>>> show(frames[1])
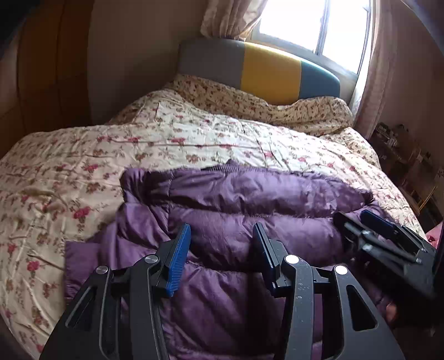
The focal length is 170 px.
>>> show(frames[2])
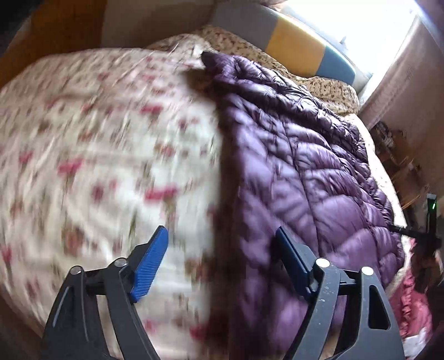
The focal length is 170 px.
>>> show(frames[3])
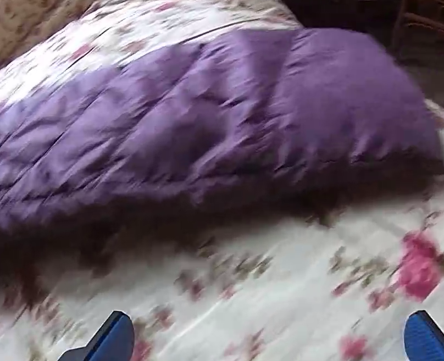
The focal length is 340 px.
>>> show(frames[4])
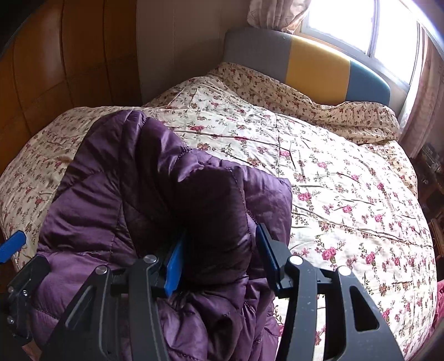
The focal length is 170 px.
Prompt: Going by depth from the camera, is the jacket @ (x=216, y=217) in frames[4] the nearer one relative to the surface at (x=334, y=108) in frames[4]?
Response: yep

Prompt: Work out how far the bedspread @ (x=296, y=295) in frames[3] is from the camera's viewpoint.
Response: 12.0 centimeters.

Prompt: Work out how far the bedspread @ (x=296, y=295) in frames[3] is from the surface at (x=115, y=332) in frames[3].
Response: Roughly 6.7 centimeters.

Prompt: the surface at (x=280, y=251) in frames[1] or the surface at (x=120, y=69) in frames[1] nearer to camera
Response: The surface at (x=280, y=251) in frames[1] is nearer the lens.

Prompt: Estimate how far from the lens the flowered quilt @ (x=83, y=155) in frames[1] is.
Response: Looks like 26.2 centimeters.

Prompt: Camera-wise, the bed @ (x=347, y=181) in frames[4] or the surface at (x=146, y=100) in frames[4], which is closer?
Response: I'd say the bed @ (x=347, y=181) in frames[4].

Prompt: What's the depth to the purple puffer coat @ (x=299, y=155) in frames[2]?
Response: 20.4 centimeters or so.

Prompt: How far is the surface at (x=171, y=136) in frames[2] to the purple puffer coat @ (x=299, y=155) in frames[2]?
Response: My estimate is 15.8 centimeters.

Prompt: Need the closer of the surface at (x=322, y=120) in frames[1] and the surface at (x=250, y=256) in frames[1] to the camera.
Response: The surface at (x=250, y=256) in frames[1] is in front.

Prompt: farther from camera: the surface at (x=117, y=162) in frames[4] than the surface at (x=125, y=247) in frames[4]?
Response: yep

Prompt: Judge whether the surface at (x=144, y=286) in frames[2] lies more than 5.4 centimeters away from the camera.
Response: yep

